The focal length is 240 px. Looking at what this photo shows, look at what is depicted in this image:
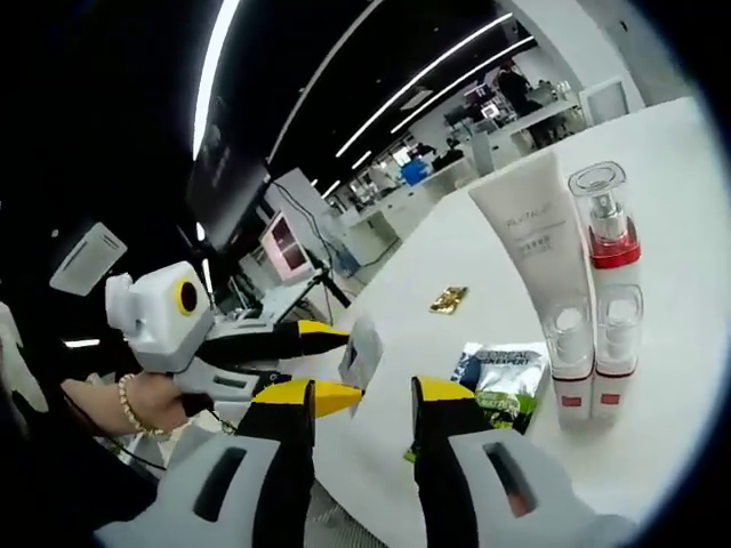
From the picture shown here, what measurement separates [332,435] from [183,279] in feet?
0.965

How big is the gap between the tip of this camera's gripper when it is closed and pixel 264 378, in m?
0.079

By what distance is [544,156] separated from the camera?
9.0cm

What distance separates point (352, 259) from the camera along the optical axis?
394.2 cm

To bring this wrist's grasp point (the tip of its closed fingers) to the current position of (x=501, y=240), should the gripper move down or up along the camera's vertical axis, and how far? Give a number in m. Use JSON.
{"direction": "up", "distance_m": 0.077}

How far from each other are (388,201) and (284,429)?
3.212 m

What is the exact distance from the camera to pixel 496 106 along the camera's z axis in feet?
9.904

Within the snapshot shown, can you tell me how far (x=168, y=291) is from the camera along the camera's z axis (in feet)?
0.407

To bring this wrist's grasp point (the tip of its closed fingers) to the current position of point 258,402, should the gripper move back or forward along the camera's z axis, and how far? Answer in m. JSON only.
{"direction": "back", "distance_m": 0.047}

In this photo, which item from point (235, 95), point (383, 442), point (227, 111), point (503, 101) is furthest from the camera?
point (503, 101)

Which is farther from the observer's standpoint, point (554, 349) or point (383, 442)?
point (383, 442)

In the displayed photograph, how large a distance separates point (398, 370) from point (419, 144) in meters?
5.228

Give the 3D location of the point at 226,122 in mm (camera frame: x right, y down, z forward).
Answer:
(-411, -463, 542)

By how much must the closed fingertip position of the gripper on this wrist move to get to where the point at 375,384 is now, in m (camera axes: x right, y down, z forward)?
(0.009, 0.114, 0.222)

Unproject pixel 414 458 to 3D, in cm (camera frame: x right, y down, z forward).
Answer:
(5.3, 18.8, 19.2)

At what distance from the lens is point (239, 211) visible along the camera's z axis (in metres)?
0.727

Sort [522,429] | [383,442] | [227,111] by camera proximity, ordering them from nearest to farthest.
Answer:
[522,429], [383,442], [227,111]

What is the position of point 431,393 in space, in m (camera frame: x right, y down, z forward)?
(0.028, 0.048, 0.087)

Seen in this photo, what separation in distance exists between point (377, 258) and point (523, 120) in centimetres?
296.9

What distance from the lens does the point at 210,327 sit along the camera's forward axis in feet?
0.585

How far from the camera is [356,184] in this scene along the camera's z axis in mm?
4982

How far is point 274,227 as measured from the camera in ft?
2.712

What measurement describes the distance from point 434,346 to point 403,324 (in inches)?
4.47

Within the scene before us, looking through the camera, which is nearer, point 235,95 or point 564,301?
point 564,301

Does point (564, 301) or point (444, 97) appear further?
point (444, 97)

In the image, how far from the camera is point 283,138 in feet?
11.414

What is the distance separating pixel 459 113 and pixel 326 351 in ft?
16.785
